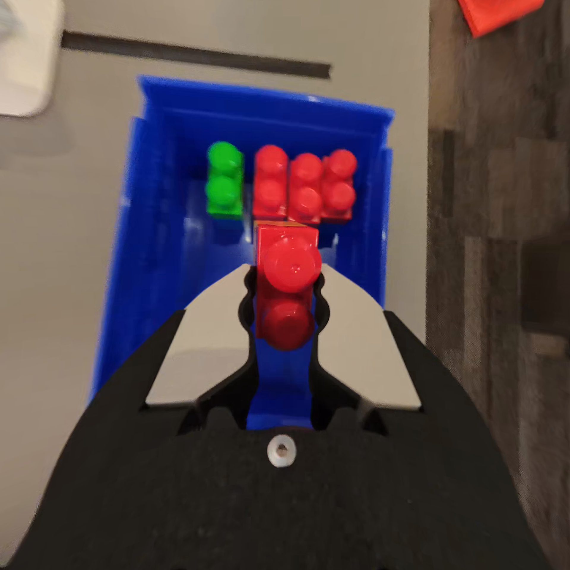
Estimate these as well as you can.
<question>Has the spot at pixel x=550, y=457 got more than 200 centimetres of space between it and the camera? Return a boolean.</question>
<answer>false</answer>
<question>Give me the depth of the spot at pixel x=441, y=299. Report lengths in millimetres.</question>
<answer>1043 millimetres</answer>
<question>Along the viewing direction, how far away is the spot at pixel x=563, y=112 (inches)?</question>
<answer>45.5 inches</answer>
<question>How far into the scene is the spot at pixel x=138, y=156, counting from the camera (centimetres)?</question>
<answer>18.9 centimetres</answer>
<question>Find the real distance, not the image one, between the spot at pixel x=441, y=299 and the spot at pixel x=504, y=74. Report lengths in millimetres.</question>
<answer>1142 millimetres</answer>
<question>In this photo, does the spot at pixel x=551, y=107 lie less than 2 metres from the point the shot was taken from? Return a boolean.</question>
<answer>true</answer>
